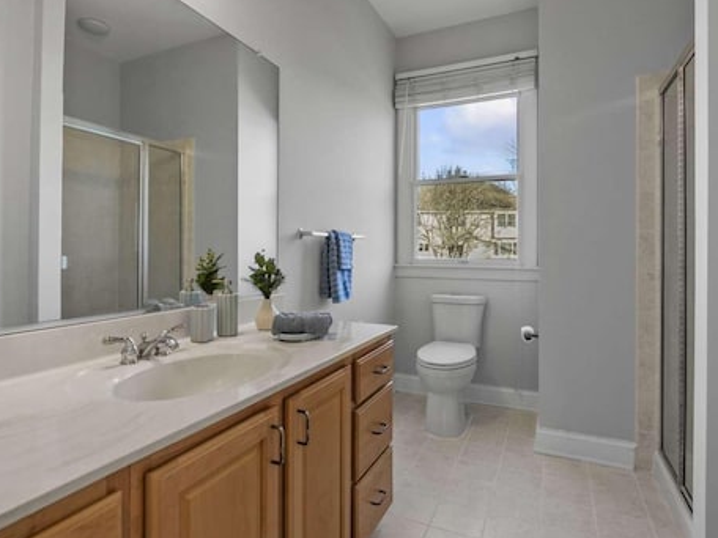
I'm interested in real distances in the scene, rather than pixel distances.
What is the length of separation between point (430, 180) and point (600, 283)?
1.46 metres

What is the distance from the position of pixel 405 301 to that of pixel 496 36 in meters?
2.02

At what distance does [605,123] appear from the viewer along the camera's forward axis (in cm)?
230

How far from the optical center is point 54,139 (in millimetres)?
1100

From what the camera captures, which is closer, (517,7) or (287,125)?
(287,125)

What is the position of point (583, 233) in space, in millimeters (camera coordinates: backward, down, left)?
(-2357, -194, -1212)

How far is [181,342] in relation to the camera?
4.59ft

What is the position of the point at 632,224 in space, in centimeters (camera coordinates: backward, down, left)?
(-228, -24, -142)

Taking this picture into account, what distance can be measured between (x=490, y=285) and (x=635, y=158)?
1.20 m

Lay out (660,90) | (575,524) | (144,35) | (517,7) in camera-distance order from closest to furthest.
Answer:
1. (144,35)
2. (575,524)
3. (660,90)
4. (517,7)

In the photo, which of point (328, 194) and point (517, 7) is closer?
point (328, 194)

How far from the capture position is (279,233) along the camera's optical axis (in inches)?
78.3

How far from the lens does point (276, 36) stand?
6.31 feet

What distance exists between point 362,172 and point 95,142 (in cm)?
182

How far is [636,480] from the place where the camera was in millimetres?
2172

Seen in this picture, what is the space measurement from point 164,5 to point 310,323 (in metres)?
1.18

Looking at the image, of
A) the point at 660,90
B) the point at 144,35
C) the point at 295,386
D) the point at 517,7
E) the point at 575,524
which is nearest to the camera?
the point at 295,386

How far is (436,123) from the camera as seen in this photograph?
10.9 ft

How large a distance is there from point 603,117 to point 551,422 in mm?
1678

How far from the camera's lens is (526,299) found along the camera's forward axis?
3006 millimetres

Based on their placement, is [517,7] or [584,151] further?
[517,7]

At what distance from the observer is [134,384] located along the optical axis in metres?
1.06

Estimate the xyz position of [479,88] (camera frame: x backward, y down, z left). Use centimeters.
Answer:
(-306, -129, -86)
